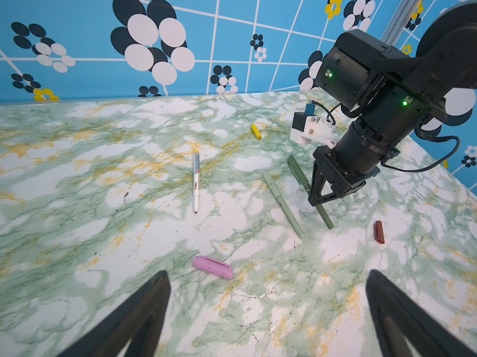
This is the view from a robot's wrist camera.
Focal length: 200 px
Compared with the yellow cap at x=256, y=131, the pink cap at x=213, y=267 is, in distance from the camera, closer.
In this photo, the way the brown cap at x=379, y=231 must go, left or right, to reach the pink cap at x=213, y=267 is left.
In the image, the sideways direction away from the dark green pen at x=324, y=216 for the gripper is left.
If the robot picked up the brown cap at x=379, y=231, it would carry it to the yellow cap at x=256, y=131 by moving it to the left in the frame.
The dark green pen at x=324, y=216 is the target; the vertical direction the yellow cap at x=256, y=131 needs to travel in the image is down.
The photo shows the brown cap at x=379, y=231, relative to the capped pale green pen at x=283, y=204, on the right.
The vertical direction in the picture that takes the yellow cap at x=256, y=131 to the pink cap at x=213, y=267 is down.
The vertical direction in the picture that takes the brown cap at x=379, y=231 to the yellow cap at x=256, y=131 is up.
